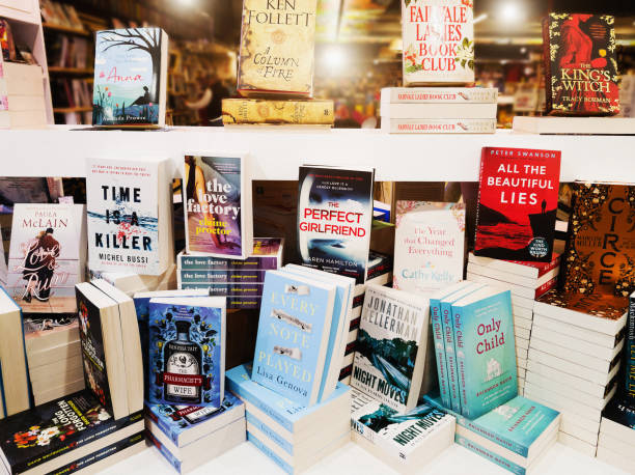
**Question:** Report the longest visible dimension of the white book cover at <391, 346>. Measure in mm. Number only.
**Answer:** 222

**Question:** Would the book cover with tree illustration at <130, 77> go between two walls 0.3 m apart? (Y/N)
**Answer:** Y

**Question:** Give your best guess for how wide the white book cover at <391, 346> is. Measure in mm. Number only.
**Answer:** 130

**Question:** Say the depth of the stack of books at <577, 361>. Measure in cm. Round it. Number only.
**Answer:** 118

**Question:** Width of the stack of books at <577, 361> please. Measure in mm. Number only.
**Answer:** 163

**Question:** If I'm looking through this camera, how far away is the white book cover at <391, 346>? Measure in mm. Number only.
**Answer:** 1228

